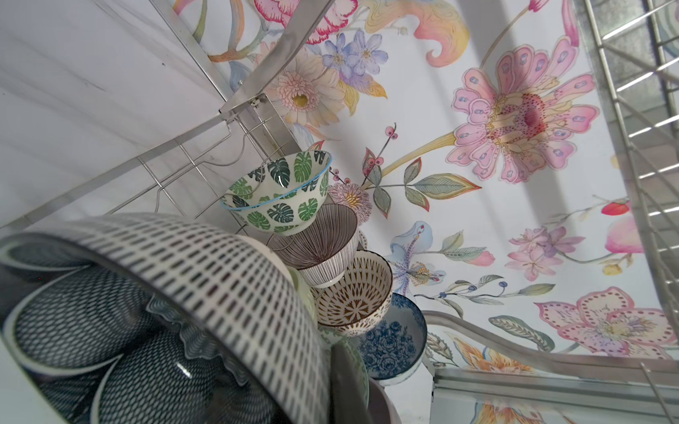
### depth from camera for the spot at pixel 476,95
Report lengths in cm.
It's about 32.2 centimeters away.

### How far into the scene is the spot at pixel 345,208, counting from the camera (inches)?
Roughly 12.9 inches from the viewpoint.

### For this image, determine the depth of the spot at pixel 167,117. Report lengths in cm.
The spot at pixel 167,117 sits about 29.0 centimeters away.

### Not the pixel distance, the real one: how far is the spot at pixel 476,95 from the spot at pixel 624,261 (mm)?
Somewhere around 283 millimeters.

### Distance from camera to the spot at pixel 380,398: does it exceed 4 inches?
Yes

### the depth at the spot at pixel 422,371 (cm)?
It's about 57.9 centimeters away.

